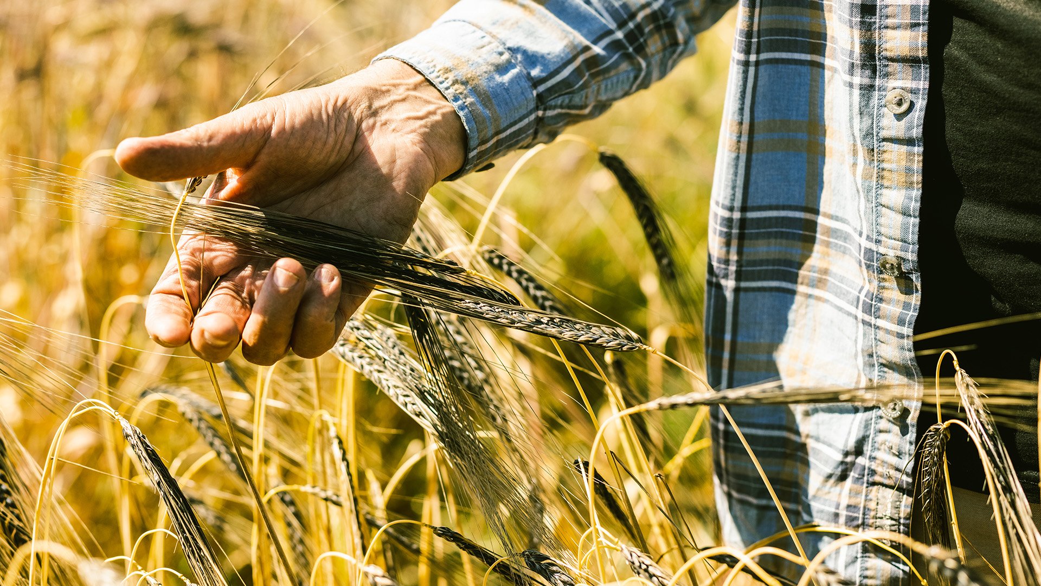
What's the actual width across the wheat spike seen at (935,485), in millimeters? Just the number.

11

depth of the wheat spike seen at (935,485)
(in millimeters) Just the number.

409

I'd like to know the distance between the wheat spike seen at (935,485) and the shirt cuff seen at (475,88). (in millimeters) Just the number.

346

